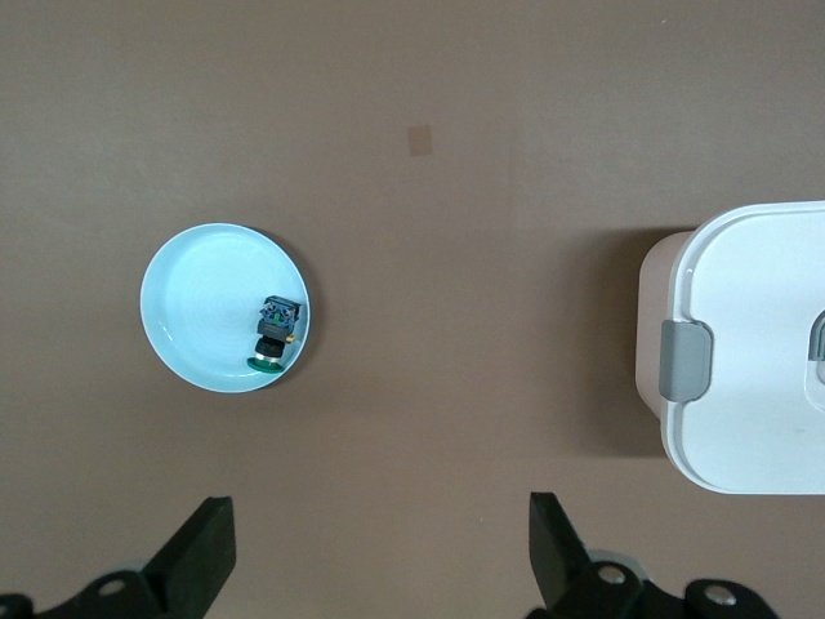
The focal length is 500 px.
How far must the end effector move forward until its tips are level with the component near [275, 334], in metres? 0.364 metres
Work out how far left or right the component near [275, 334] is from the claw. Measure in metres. Left by 0.139 metres
